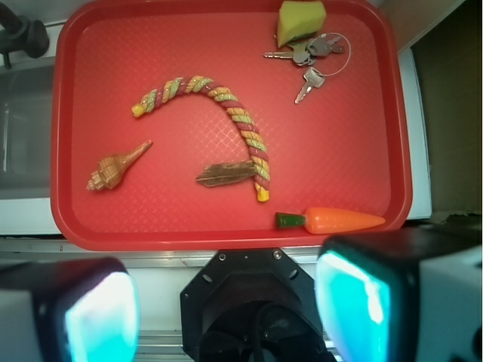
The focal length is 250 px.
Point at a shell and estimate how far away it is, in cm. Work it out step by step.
Pixel: (115, 170)
Edges: (108, 156), (125, 170)
Size in pixels = sqrt((125 - 108)**2 + (170 - 156)**2) = 22 px
Real size ~ 2.3 cm
Distance = focal length * real size / size in pixels = 250 * 2.3 / 22 = 26.1 cm
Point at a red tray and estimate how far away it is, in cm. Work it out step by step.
Pixel: (76, 219)
Edges: (52, 125), (405, 125)
Size in pixels = 405 - 52 = 353 px
Real size ~ 41.1 cm
Distance = focal length * real size / size in pixels = 250 * 41.1 / 353 = 29.1 cm
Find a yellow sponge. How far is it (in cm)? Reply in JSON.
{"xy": [301, 19], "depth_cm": 26.6}
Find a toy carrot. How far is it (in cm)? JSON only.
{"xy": [332, 220], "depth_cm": 26.8}
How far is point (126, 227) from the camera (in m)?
0.278
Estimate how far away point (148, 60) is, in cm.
29.2
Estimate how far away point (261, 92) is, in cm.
29.3
